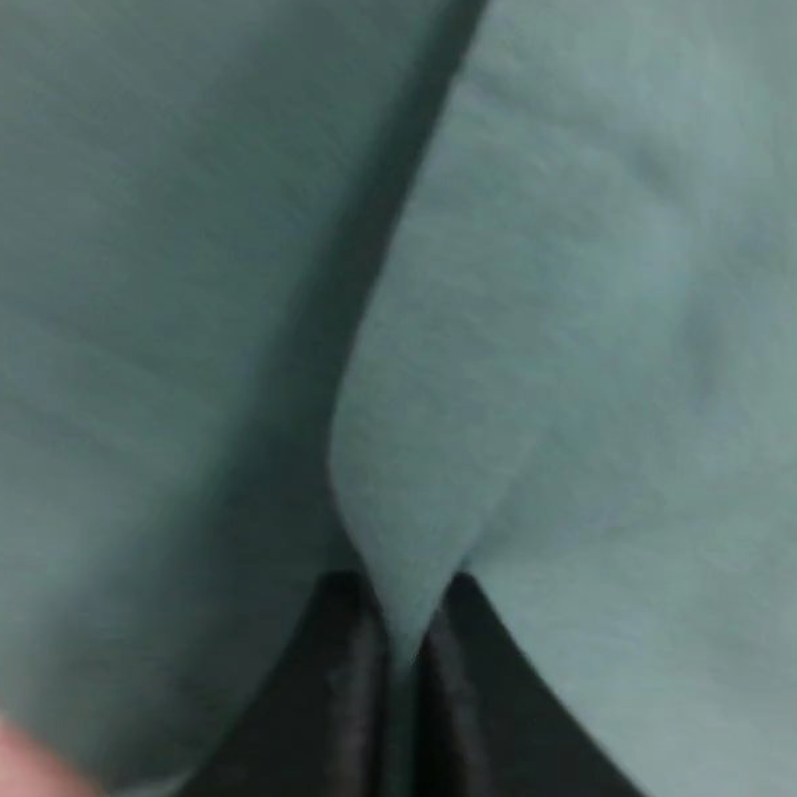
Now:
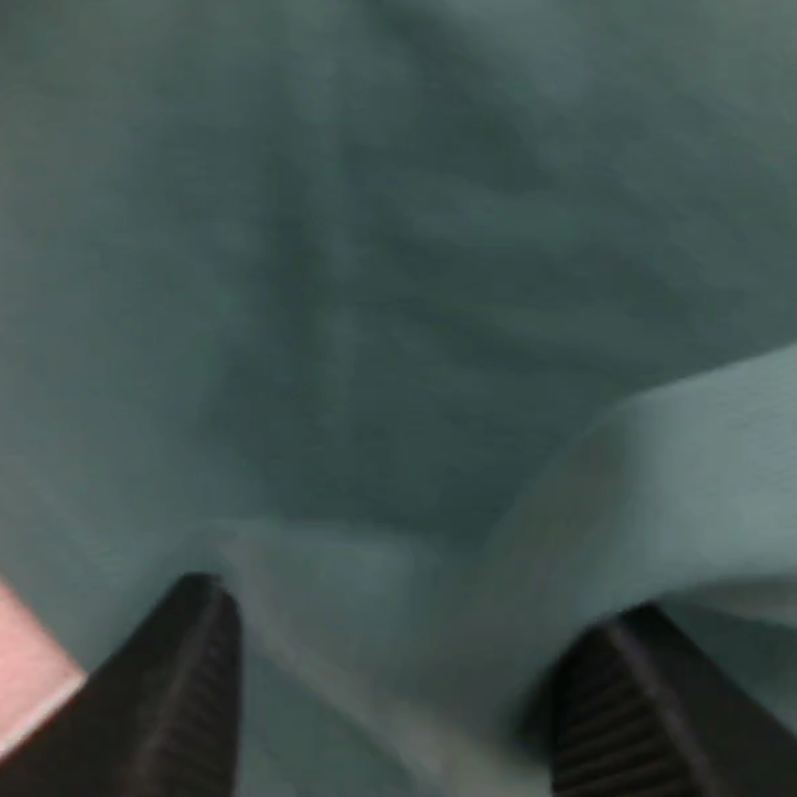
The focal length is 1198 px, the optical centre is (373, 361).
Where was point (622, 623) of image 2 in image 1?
on the gripper
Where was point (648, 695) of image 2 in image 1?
on the gripper
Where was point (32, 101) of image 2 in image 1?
out of view
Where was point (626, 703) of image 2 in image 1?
on the gripper
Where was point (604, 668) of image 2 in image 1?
on the gripper
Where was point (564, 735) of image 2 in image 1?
on the gripper
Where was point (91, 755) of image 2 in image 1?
on the gripper
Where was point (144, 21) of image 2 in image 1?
out of view
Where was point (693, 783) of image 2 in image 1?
on the gripper
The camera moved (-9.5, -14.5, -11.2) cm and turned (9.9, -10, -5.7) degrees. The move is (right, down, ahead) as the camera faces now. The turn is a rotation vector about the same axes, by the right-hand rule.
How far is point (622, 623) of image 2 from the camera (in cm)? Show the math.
In image 1: it moves with the camera, so can't triangulate
Depth: about 10.3 cm
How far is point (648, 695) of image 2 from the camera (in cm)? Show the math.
In image 1: it moves with the camera, so can't triangulate
Depth: about 9.0 cm
